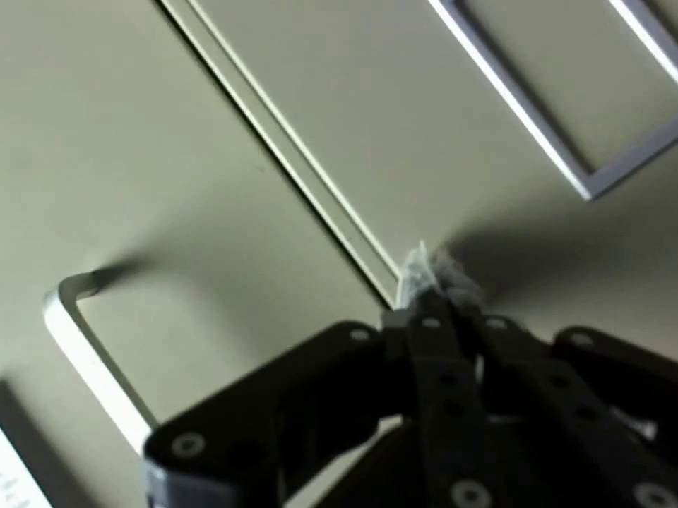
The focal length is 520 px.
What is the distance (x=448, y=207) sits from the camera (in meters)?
0.190

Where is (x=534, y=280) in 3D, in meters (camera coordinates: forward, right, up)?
(0.186, 0.070, -0.009)

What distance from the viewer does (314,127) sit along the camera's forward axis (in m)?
0.198

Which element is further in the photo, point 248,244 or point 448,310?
point 248,244

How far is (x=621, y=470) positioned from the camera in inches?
2.91

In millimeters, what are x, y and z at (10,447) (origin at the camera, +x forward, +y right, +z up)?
(206, -132, -78)

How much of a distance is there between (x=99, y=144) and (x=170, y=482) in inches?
6.72

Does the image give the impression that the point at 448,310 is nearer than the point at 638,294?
Yes

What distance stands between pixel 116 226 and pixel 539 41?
17.6 cm

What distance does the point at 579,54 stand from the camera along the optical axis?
0.183 m

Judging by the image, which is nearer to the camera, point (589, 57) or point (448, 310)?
point (448, 310)

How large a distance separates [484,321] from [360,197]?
3.20 inches

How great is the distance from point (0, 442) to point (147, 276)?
0.089 metres

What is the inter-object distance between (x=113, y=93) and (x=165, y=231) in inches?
2.38

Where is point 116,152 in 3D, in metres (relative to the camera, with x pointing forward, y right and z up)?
(0.210, -0.091, 0.041)

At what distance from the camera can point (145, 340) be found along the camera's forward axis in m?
0.208

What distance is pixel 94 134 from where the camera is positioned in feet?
0.691

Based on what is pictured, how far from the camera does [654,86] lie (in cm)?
17.9

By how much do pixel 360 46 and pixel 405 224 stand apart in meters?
0.069

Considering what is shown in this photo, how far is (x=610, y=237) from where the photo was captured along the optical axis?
0.181 metres

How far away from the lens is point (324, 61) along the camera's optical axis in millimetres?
197
